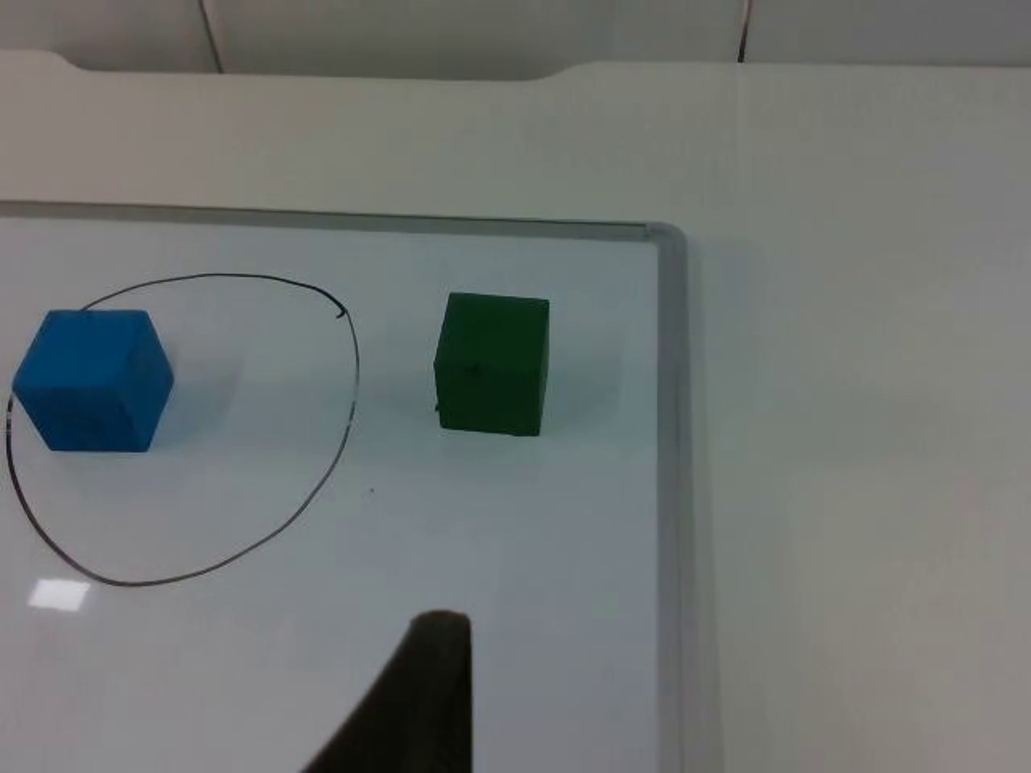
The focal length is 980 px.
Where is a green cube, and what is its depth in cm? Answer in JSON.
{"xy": [492, 363], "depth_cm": 44.9}
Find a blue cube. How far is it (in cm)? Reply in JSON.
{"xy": [91, 382], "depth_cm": 44.9}
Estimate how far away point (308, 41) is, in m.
0.75
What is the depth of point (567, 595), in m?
0.43
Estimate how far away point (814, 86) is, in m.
0.69
